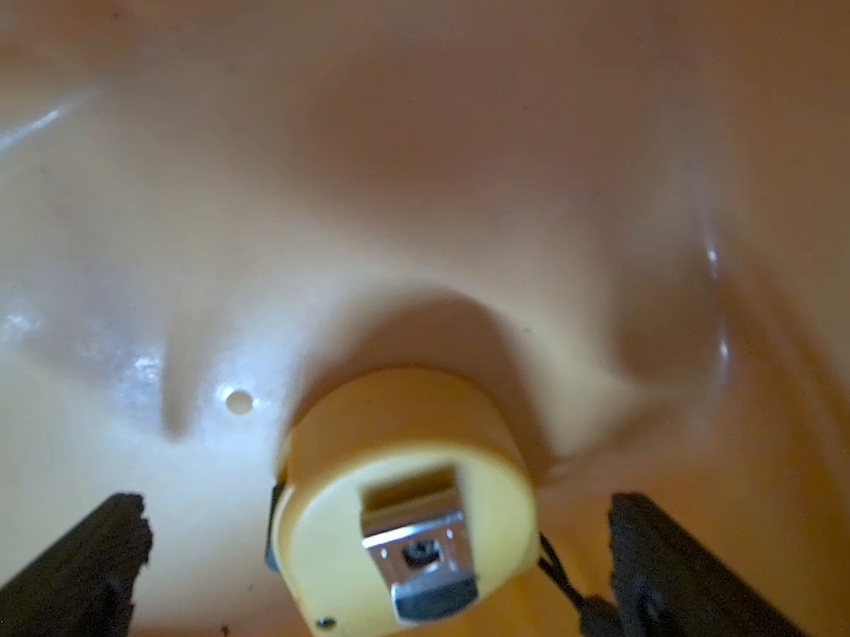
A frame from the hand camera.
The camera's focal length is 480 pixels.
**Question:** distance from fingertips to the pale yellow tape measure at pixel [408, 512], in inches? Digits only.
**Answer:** 0.5

